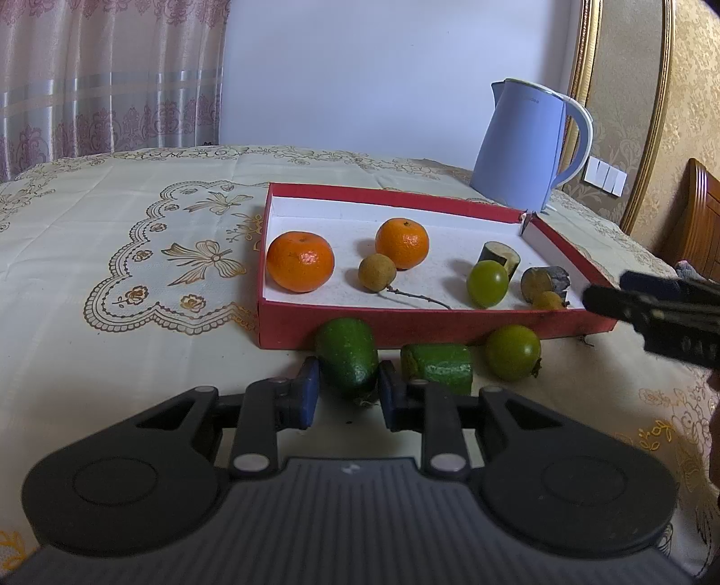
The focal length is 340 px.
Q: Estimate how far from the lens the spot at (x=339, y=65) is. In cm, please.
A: Looks like 98.0 cm.
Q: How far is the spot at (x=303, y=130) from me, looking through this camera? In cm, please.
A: It's about 113.1 cm away.
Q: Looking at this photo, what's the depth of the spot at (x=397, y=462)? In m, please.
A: 0.061 m, roughly.
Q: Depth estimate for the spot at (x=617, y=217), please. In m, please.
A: About 0.891 m from the camera.
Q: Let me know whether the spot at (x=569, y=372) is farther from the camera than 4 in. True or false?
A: true
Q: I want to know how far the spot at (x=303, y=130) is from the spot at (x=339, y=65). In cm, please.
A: Best guess: 28.2 cm.
